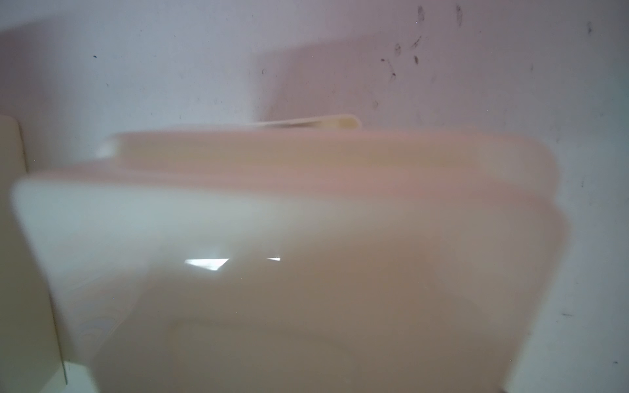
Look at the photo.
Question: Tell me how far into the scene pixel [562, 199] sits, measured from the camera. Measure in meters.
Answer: about 0.16 m

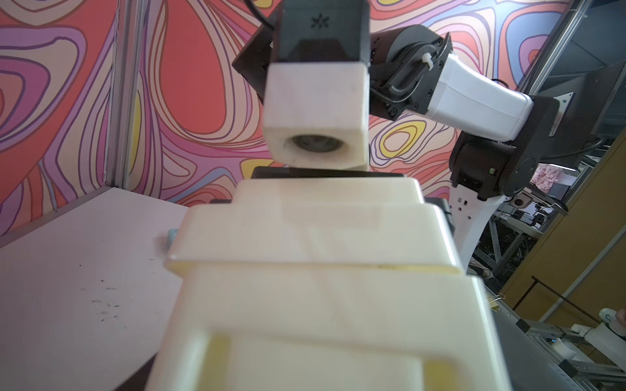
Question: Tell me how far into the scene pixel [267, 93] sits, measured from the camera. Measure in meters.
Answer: about 0.06 m

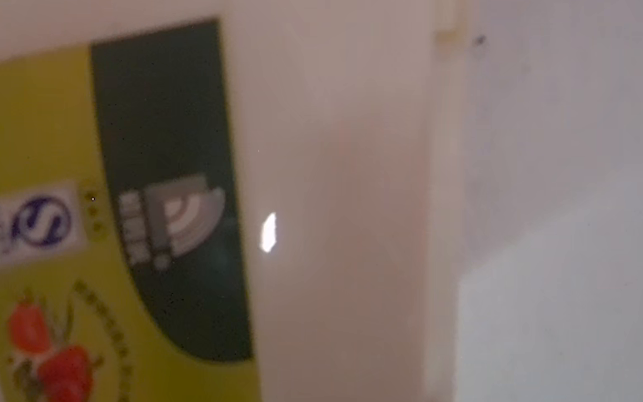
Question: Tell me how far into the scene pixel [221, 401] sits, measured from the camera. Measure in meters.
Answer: about 0.07 m

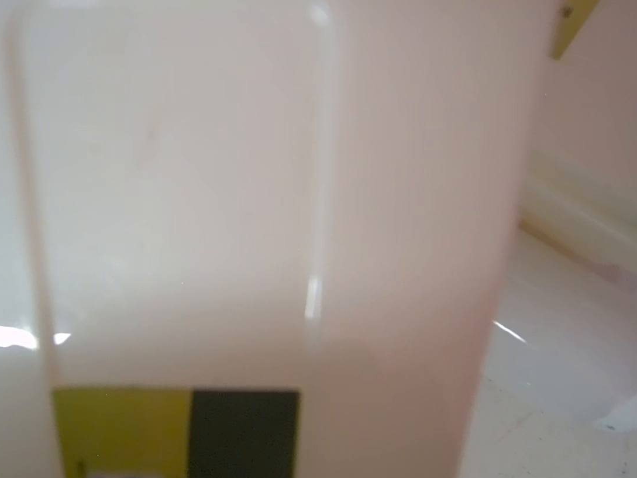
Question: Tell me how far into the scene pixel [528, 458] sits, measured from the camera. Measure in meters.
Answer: about 0.22 m

